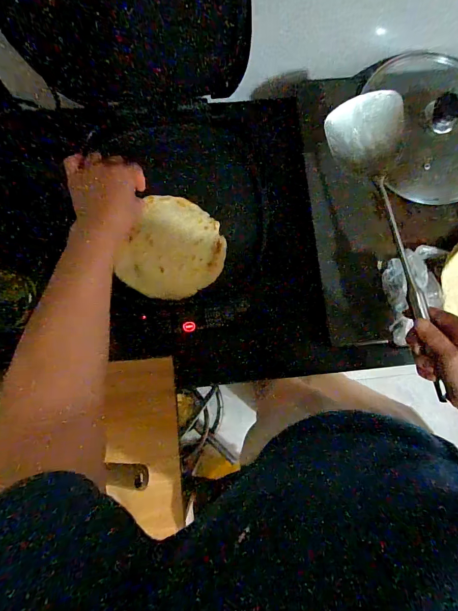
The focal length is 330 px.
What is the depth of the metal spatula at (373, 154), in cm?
40.9
